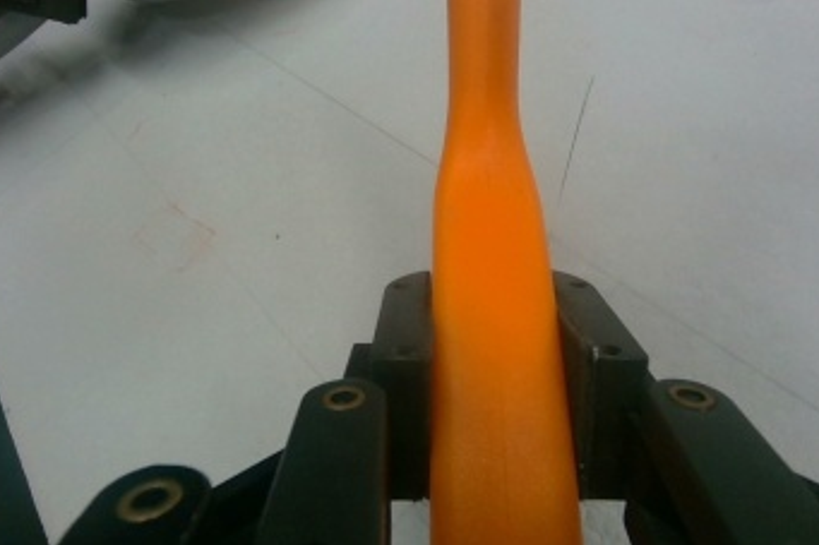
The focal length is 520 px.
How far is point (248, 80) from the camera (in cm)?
28.7
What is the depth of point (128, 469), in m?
0.189
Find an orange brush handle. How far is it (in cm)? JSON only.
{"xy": [500, 486], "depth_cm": 7.4}
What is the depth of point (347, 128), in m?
0.245
